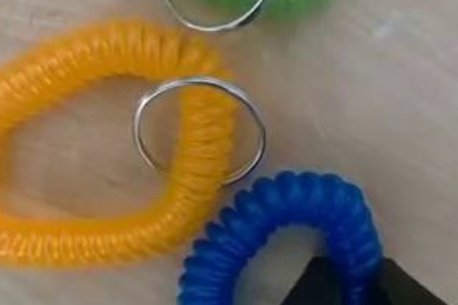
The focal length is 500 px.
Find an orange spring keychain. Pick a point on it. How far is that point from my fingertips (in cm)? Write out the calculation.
Where the fingertips would meet: at (350, 279), depth ≈ 10.9 cm
Orange spring keychain: at (125, 46), depth ≈ 8.3 cm
Ahead = object depth - fingertip depth = 8.3 - 10.9 = -2.6 cm
Right of the fingertips ≈ -4.0 cm
Down from the fingertips ≈ -4.3 cm
Distance = √(ahead² + right² + down²) = √((-2.6)² + (-4.0)² + (-4.3)²) = 6.4 cm
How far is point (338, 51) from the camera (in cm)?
9.0
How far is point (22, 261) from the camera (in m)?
0.088
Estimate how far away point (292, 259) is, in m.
0.098
